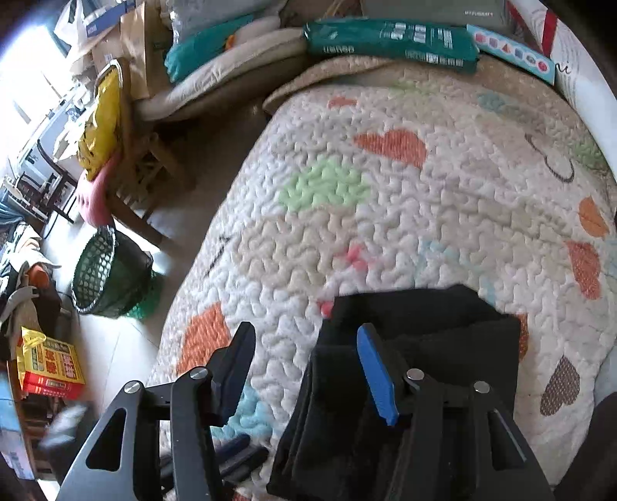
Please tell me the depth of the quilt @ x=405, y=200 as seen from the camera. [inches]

About 9.3 inches.

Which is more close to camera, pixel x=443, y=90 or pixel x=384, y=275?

Pixel x=384, y=275 sits closer.

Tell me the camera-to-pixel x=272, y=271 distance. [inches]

Looks like 9.3 inches.

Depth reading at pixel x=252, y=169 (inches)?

That's 12.2 inches.

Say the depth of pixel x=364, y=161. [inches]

That's 10.2 inches.

